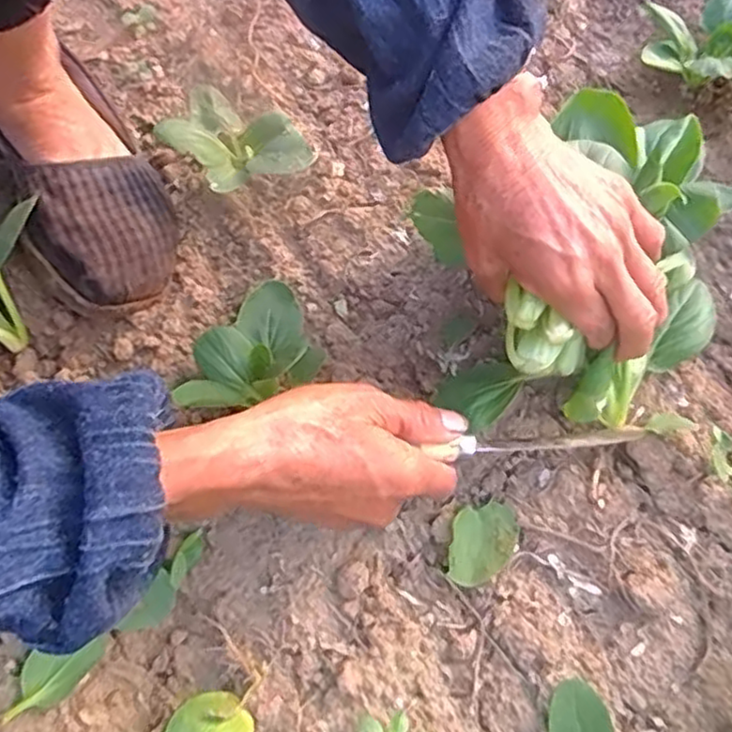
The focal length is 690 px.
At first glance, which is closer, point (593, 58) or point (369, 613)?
point (369, 613)

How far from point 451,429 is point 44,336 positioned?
11.37 inches

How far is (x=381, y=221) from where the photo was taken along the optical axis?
475mm

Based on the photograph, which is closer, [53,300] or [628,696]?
[628,696]

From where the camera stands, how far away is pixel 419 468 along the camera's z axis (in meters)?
0.348

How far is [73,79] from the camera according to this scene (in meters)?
0.491

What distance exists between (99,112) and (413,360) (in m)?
0.296

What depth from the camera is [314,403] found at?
1.062ft

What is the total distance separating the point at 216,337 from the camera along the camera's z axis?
428 mm

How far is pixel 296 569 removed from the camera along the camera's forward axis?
398mm

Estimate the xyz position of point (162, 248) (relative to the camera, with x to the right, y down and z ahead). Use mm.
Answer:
(-137, -82, 469)

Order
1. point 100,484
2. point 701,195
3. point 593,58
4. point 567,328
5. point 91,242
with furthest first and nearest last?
point 593,58
point 91,242
point 701,195
point 567,328
point 100,484

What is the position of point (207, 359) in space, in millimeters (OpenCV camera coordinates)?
(-94, -6, 422)

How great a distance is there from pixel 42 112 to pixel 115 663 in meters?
0.335

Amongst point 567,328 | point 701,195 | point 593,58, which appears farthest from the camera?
point 593,58

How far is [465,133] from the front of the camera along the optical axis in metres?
0.312

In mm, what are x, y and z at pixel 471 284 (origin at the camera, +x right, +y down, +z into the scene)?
(71, -56, 456)

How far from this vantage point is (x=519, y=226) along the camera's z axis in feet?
1.061

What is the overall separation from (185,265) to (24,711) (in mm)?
271

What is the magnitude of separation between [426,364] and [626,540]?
15.2cm

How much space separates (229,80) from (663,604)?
477 millimetres

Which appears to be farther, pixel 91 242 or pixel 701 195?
pixel 91 242

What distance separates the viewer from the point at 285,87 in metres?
0.545
